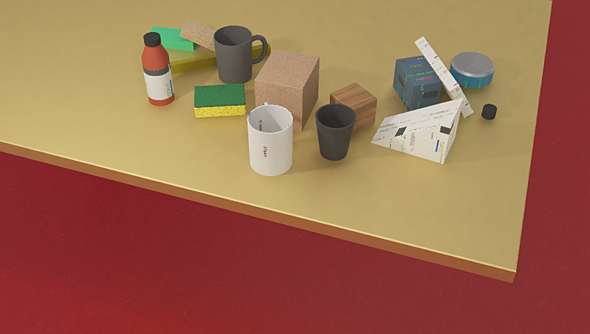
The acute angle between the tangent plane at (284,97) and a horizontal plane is 90 deg.
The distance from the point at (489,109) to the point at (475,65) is 12cm.
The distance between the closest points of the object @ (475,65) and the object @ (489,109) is 7cm.
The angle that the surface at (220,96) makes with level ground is 0 deg.
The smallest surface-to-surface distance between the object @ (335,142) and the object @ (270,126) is 4cm.
